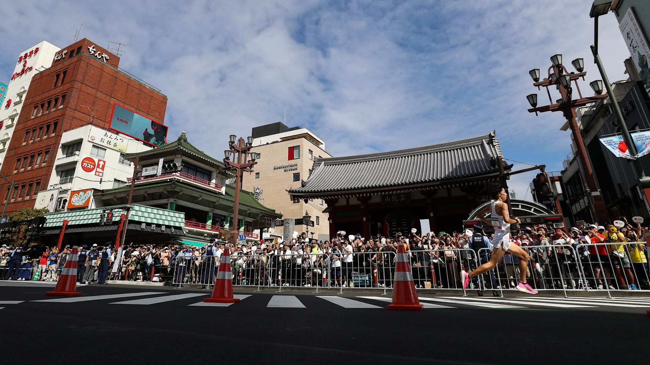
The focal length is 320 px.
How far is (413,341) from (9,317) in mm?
4067

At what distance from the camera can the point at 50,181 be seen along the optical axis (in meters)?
35.2

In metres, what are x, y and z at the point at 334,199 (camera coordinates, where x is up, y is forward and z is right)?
(-1.08, 20.11, 0.59)

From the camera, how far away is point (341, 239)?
51.0ft

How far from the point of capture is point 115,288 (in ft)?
35.1

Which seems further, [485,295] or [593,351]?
[485,295]

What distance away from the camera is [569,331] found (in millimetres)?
2811

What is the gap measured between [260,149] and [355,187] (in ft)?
117

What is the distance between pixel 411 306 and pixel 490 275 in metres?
5.44

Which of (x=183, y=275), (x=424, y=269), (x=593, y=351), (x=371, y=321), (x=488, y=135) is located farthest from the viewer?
(x=488, y=135)

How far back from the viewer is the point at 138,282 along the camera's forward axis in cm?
1814

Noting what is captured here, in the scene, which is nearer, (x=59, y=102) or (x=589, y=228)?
(x=589, y=228)

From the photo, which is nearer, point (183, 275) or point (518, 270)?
point (518, 270)

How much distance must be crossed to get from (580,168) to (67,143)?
2130 inches

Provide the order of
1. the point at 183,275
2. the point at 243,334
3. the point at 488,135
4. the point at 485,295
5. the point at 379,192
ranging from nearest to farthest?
the point at 243,334 < the point at 485,295 < the point at 183,275 < the point at 379,192 < the point at 488,135

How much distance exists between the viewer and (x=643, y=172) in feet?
24.0

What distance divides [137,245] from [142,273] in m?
10.4

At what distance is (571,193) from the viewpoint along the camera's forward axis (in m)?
34.9

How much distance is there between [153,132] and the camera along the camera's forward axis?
149 ft

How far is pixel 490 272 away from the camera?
881cm

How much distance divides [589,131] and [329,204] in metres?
23.7

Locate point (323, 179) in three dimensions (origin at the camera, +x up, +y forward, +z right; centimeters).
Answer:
(18, 2238, -11)

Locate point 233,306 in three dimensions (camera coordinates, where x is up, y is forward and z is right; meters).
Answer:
(-1.87, 4.79, -1.38)
